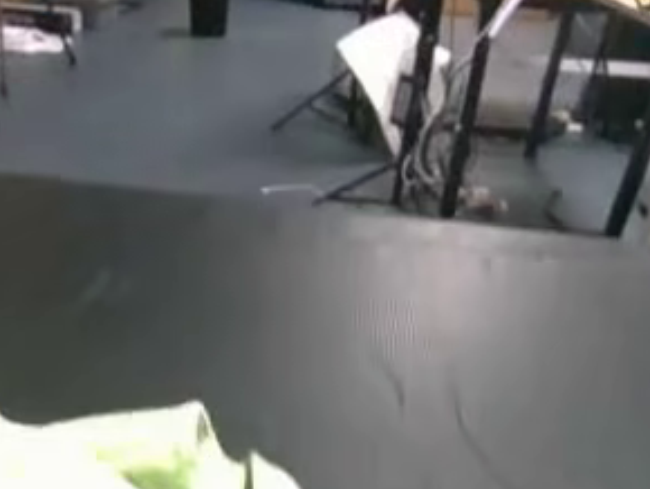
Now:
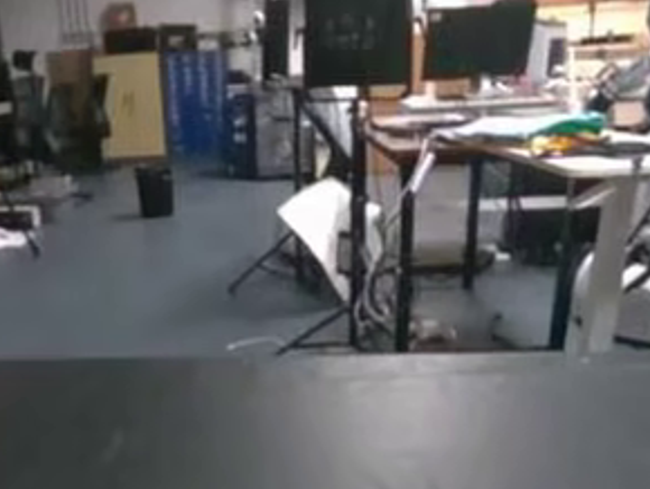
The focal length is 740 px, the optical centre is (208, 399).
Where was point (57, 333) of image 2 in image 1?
[85, 153]
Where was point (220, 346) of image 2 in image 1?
[254, 189]
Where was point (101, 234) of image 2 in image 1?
[145, 49]
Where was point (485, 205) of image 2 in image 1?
[567, 65]
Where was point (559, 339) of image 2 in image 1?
[617, 227]
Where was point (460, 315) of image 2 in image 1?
[516, 186]
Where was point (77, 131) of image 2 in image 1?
out of view
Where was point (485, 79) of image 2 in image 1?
out of view
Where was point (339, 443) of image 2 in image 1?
[353, 316]
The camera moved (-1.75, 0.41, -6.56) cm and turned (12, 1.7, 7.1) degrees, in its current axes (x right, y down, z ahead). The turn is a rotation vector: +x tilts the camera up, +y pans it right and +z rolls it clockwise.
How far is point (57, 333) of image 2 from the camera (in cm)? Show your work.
Same point in image 1: (85, 153)
Lens distortion: small
Corrected for the turn = (85, 153) rotated by (-12, -1.7, -7.1) degrees = (49, 332)
Shift in x = 49 - 57 = -8 px, too small to triangulate
Depth: about 313.2 cm
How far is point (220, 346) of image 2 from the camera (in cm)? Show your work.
Same point in image 1: (254, 189)
Lens distortion: small
Corrected for the turn = (254, 189) rotated by (-12, -1.7, -7.1) degrees = (215, 347)
Shift in x = 215 - 220 = -5 px, too small to triangulate
Depth: about 284.6 cm
